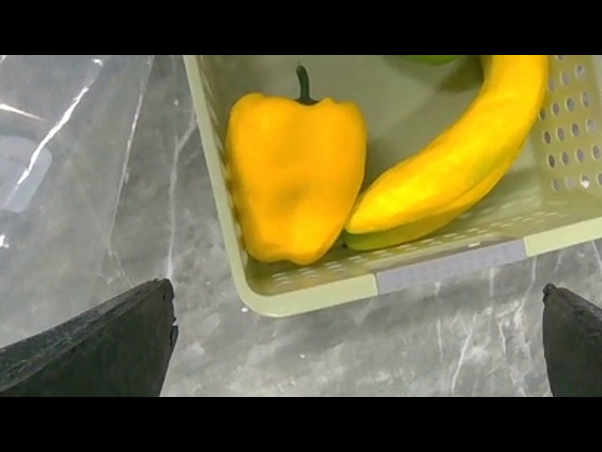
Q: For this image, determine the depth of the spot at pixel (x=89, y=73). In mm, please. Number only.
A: 375
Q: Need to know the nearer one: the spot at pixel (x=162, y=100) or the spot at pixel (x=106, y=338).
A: spot at pixel (x=106, y=338)
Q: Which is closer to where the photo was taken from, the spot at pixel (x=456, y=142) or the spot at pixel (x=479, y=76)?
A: spot at pixel (x=456, y=142)
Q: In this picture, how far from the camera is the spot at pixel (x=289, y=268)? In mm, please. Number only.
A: 365
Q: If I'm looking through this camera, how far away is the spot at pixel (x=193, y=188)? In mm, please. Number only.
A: 382
